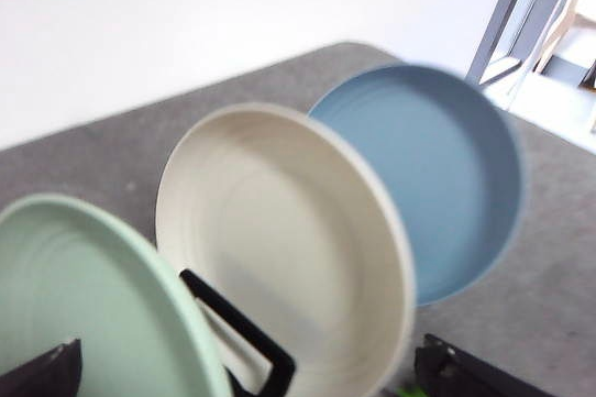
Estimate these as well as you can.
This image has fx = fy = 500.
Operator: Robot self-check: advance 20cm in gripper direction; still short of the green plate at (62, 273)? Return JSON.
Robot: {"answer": false}
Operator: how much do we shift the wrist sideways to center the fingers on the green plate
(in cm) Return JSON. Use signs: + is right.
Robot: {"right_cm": -10.1}
